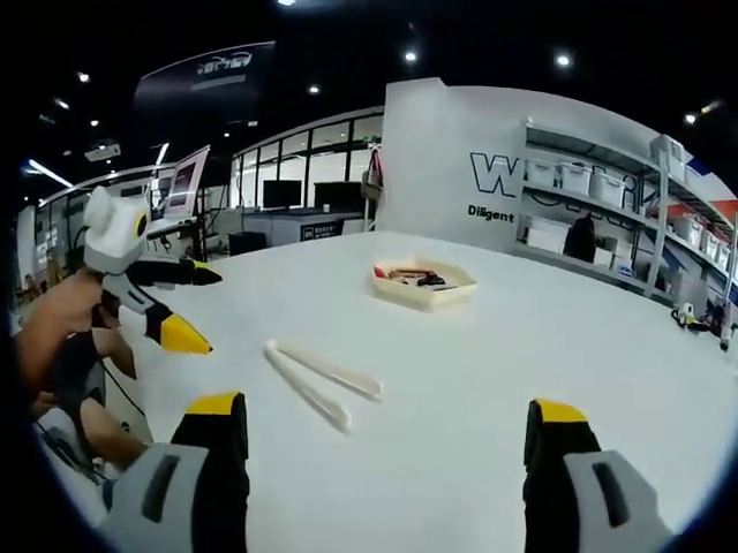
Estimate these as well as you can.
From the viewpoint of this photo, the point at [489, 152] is 2.1 meters away.
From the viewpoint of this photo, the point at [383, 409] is 0.2 meters away.
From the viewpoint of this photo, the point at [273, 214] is 2.2 meters away.
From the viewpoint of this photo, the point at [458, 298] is 0.4 meters away.
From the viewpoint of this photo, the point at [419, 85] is 2.1 meters away.
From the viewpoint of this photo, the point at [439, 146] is 2.3 meters away.
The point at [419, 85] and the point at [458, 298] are 3.0 meters apart.
